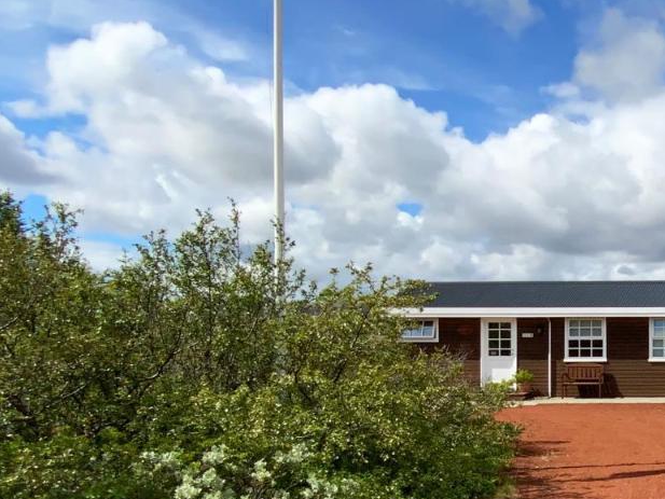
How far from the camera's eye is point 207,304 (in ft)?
24.4

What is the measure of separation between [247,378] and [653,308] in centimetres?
1428

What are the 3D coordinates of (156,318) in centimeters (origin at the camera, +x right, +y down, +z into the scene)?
(-165, 66, 731)

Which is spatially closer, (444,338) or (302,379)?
(302,379)

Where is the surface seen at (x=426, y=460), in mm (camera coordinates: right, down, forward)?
(907, 2014, 6943)

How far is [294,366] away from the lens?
7342 millimetres

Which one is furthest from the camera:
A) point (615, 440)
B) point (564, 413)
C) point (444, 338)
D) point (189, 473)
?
point (444, 338)

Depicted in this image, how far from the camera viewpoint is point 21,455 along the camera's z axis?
4.56m

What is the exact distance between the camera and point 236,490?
19.5ft

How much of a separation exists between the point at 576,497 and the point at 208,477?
393cm

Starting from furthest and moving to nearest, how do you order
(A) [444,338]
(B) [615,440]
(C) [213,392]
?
(A) [444,338]
(B) [615,440]
(C) [213,392]

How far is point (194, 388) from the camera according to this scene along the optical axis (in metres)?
7.22

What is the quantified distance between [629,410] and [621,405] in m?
0.99

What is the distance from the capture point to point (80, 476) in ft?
16.2

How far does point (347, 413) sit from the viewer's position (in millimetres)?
6492

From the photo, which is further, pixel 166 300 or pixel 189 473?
pixel 166 300

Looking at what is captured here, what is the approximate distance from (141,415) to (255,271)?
1.84 m

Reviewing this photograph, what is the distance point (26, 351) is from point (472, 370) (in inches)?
607

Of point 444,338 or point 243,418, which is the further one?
point 444,338

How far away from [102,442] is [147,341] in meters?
1.05

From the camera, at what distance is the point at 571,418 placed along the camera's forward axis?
14521 millimetres

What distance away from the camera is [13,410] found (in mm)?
5964

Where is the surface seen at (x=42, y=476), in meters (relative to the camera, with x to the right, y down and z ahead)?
(-1.64, 1.31, 4.46)
